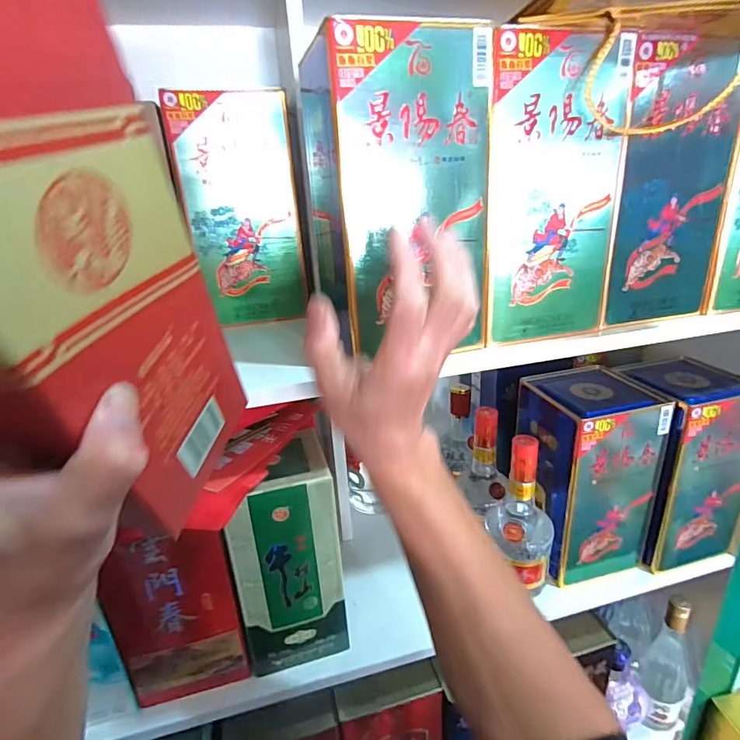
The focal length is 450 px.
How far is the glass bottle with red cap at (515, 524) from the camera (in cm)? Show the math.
Endpoints: (513, 438), (539, 591)
Real span ≈ 22.0 cm
Apparent span = √((539 - 513)² + (591 - 438)²) = 155 px
Depth = focal length × real span / apparent span = 450 × 22.0 / 155 = 63.9 cm
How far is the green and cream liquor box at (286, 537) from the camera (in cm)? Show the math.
Endpoints: (295, 437), (338, 653)
Real span ≈ 27.2 cm
Apparent span = √((338 - 295)² + (653 - 437)²) = 220 px
Depth = focal length × real span / apparent span = 450 × 27.2 / 220 = 55.6 cm
